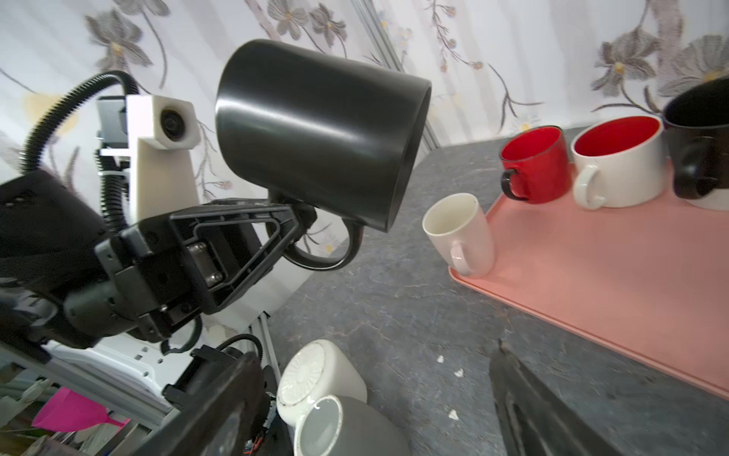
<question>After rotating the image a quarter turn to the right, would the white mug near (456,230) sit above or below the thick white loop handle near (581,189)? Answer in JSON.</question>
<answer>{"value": "above"}</answer>
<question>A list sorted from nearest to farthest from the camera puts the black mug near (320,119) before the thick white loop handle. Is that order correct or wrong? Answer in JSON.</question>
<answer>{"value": "correct"}</answer>
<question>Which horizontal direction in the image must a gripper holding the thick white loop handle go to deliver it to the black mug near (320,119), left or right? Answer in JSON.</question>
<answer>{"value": "left"}</answer>
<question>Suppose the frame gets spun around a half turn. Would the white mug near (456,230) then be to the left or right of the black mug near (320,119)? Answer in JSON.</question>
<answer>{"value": "left"}</answer>
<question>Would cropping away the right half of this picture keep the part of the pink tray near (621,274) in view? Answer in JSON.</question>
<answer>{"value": "no"}</answer>
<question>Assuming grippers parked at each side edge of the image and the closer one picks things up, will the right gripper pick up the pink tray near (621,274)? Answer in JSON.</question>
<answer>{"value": "yes"}</answer>
